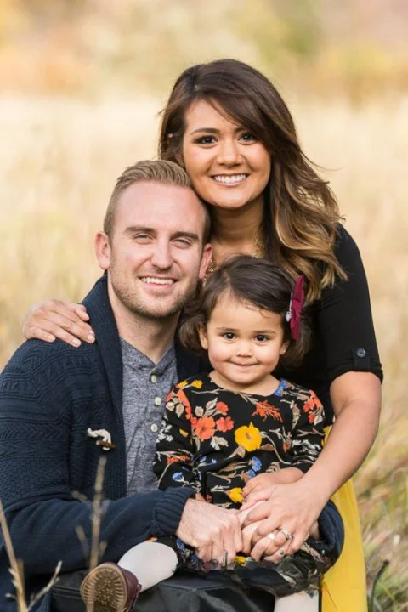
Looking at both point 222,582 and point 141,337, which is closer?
point 222,582

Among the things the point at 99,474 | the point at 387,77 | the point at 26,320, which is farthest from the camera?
the point at 387,77

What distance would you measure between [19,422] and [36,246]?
17.6 feet

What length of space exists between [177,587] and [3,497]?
0.64 m

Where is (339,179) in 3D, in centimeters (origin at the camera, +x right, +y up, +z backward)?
(105, 98, -1371)

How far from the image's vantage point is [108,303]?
234 inches

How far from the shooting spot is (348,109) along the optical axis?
17.7m

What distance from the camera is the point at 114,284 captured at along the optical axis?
586cm

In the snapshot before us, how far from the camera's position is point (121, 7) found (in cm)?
2508

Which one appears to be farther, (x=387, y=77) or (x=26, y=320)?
(x=387, y=77)

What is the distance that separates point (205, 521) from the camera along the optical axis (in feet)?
16.9

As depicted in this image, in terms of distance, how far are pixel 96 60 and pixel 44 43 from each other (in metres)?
2.55

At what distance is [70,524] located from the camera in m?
5.15

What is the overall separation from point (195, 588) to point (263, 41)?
1877 centimetres

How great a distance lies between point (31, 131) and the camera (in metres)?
13.3

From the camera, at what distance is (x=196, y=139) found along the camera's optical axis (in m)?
6.35

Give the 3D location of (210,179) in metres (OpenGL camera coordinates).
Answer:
(0.02, 0.45, -6.31)

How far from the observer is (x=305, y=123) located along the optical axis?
15278 mm

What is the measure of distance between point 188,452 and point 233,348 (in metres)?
0.36

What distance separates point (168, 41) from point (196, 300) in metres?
17.4

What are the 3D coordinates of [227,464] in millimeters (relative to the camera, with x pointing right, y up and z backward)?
(72, -490, -5469)

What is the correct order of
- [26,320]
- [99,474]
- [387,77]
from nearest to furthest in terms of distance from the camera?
[99,474]
[26,320]
[387,77]

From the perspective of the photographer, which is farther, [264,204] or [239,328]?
[264,204]
